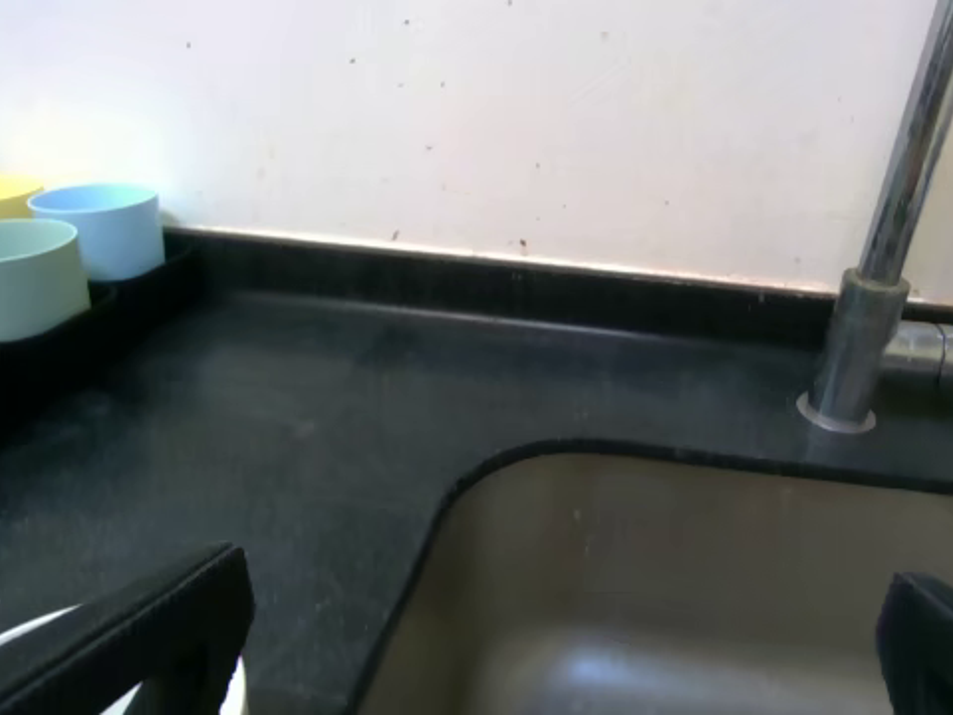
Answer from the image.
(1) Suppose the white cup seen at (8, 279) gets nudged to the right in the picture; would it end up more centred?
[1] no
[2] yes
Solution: 2
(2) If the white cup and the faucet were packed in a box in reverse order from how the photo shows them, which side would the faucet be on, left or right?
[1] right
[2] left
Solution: 2
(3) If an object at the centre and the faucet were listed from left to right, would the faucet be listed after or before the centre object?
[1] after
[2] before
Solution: 1
